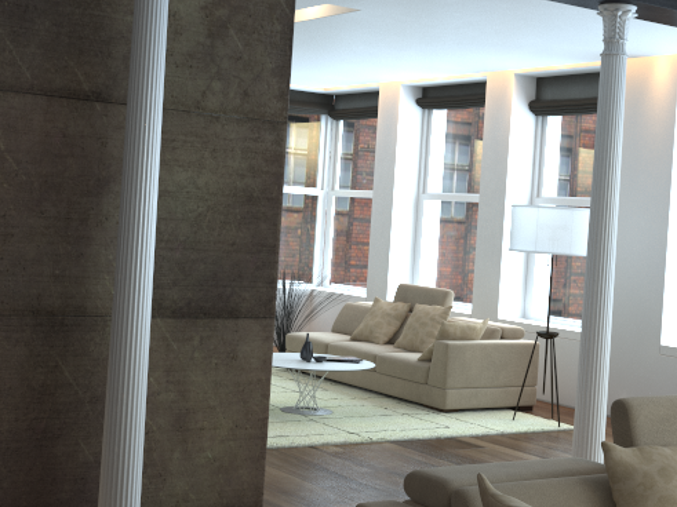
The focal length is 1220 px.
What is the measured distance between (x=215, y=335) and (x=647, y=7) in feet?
10.6

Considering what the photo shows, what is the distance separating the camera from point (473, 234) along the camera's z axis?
12422 millimetres

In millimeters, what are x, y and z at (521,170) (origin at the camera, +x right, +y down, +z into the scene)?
(1752, -797, 11599)

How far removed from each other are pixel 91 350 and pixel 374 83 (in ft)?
26.8

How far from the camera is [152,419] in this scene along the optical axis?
597cm

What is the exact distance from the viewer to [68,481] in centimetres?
576

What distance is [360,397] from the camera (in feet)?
34.2

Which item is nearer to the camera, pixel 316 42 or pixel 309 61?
pixel 316 42

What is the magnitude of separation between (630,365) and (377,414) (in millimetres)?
2213

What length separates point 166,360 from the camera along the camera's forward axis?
5.99 meters

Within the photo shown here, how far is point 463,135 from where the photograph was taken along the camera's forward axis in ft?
41.6

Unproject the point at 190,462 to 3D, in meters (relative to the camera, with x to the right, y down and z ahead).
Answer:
(-0.73, 1.03, 6.10)

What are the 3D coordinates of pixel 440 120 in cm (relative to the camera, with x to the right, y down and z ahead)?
(109, -142, 1302)

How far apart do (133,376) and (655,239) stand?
5.63m

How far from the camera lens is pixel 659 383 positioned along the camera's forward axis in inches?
387

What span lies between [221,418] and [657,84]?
17.8 feet

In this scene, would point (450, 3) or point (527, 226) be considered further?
point (527, 226)

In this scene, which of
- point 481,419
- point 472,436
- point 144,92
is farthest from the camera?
point 481,419

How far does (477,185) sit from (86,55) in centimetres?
726

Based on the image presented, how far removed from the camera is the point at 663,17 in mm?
7405

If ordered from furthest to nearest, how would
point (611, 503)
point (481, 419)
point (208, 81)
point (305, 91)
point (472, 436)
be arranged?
point (305, 91)
point (481, 419)
point (472, 436)
point (208, 81)
point (611, 503)

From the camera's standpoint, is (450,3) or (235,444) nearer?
(235,444)

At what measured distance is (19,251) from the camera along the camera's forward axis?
18.3ft
